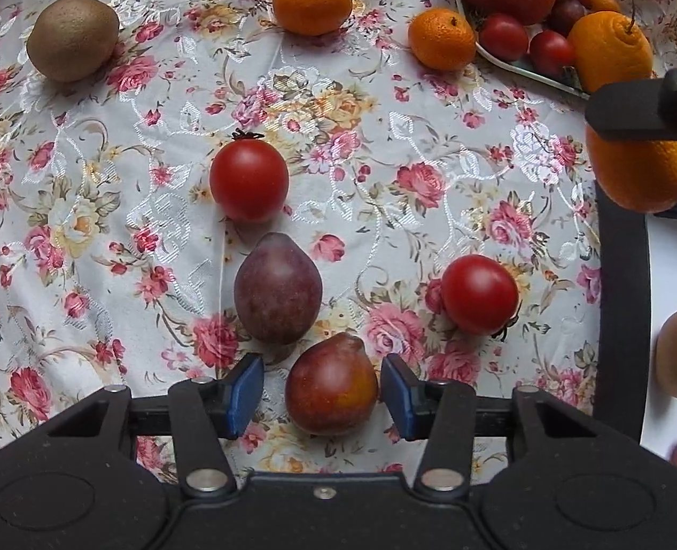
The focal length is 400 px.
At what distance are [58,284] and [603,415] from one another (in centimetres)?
29.0

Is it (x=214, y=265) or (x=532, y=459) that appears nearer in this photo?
(x=532, y=459)

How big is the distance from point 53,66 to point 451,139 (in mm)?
216

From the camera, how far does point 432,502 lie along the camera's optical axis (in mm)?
56

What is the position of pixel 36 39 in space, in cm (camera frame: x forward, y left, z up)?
(13.3, 15.5, 12.1)

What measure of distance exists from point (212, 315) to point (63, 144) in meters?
0.122

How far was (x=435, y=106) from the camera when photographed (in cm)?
20.3

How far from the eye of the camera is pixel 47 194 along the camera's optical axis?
15.6 centimetres

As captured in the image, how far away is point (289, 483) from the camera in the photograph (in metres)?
0.060

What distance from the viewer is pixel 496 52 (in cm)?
20.7

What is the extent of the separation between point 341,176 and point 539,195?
11.6 cm

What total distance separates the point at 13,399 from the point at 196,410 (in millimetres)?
136

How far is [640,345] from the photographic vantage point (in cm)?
16.2

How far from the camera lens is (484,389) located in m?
0.179

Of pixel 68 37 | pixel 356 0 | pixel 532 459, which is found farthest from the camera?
pixel 356 0

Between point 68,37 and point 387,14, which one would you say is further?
point 387,14

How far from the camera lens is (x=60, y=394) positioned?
0.141 m

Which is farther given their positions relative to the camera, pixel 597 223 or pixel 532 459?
pixel 597 223

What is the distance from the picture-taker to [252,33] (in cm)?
19.2

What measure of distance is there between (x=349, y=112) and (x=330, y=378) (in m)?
0.132

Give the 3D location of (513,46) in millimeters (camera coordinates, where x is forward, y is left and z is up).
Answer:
(201, -110, 141)

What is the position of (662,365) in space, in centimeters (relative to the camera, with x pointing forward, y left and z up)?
(18.8, -20.8, -5.8)

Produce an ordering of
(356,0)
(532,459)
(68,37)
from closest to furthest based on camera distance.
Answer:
(532,459) → (68,37) → (356,0)
